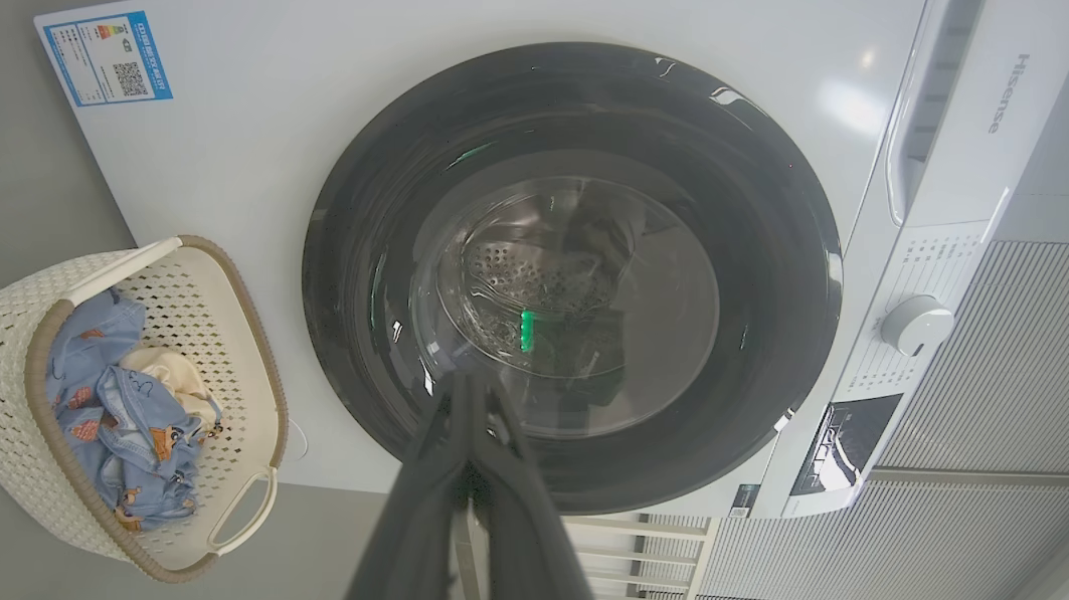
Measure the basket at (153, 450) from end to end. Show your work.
Actual span ≈ 30.0 cm
Edge pixels: (51, 267), (215, 559)
Span in the image = √((215 - 51)² + (559 - 267)²) = 335 px
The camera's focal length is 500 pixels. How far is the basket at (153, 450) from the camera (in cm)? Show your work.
Distance = focal length × actual span / span in the image = 500 × 30.0 / 335 = 44.8 cm
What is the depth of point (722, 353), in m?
0.459
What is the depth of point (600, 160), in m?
0.392
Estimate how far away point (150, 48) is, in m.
0.403
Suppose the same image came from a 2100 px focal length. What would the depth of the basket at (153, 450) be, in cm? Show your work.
Distance = focal length × actual span / span in the image = 2100 × 30.0 / 335 = 188.1 cm
